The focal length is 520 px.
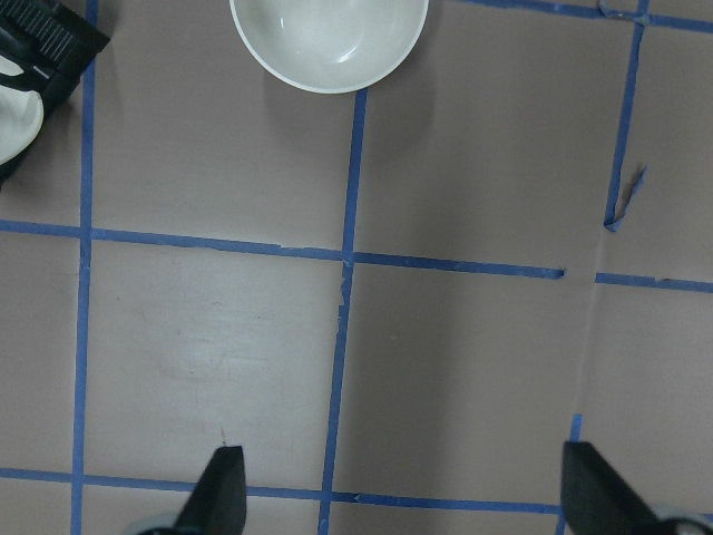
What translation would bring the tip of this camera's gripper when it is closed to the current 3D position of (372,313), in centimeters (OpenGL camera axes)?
(0.0, 1.6, -33.0)

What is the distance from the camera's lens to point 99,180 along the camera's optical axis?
46.5 centimetres

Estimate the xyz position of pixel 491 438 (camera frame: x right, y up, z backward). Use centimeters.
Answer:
(13.1, -16.7, -51.1)

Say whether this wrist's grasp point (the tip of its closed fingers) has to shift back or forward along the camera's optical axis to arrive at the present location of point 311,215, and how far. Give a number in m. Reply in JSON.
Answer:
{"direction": "forward", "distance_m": 0.316}

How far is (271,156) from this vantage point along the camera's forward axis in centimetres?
46.8

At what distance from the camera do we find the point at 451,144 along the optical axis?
47.3 centimetres

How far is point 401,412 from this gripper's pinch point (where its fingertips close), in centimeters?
35.5

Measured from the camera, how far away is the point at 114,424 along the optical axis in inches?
19.45

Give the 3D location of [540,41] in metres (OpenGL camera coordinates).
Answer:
(0.163, 0.205, -0.465)

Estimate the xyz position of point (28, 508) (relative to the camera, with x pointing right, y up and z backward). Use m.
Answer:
(-0.323, -0.233, -0.500)

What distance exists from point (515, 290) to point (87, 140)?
41.5 cm

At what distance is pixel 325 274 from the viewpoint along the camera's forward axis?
48.4 centimetres

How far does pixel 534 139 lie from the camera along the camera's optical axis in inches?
18.73

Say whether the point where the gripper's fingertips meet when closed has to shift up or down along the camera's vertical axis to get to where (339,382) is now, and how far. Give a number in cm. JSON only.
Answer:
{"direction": "down", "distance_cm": 5.2}

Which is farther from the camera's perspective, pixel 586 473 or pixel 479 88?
pixel 479 88

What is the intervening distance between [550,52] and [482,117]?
0.083m

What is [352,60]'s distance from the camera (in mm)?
444

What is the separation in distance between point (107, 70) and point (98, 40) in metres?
0.025

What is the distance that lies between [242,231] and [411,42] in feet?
0.715

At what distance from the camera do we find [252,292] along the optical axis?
483 millimetres

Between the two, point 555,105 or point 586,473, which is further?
point 555,105

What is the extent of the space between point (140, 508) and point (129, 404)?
0.352ft

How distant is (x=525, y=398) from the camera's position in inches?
19.97

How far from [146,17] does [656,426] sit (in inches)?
24.29
